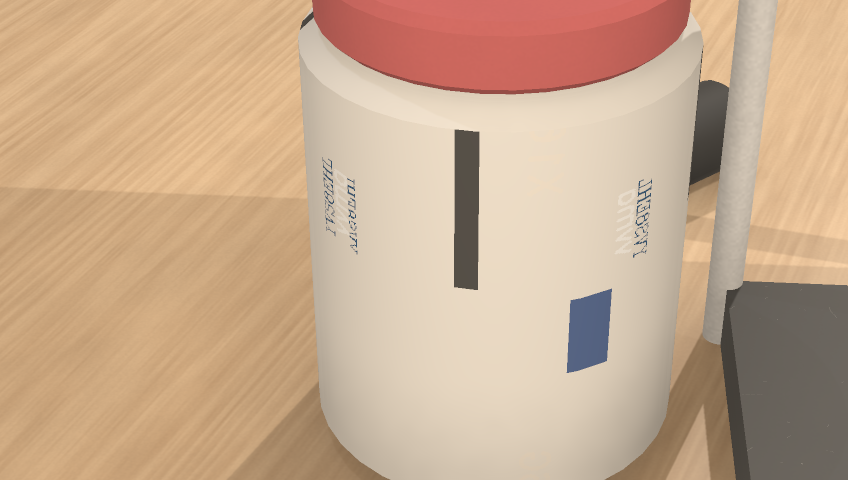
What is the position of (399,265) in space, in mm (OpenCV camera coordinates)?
(-5, 5, 314)

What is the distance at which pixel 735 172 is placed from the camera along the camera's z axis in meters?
0.370

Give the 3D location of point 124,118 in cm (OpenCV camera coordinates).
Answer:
(-9.6, -3.9, 50.0)

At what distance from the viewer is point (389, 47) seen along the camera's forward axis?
293mm

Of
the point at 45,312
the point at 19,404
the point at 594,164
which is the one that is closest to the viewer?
the point at 594,164

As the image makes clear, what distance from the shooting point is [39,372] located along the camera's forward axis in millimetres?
392

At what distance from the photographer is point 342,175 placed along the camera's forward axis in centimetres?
31.4

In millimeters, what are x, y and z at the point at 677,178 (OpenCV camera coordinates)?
(52, -13, 320)

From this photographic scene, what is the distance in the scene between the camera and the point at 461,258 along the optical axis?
30.8cm

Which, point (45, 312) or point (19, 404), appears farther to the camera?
point (45, 312)

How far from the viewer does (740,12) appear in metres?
0.350

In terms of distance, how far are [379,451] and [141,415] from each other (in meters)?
0.066

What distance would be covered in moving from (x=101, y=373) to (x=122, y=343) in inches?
0.50

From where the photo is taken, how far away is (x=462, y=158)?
295mm

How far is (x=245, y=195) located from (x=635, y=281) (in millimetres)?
170

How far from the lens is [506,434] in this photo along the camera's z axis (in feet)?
1.087

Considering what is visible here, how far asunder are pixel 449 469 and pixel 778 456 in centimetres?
7.1

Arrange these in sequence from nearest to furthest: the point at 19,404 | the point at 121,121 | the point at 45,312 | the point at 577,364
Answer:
the point at 577,364, the point at 19,404, the point at 45,312, the point at 121,121

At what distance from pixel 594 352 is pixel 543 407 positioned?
0.016m

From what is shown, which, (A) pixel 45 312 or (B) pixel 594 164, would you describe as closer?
(B) pixel 594 164

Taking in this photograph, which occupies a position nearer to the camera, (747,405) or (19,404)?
(747,405)

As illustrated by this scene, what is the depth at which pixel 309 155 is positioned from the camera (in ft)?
1.076

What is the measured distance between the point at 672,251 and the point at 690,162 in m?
0.019
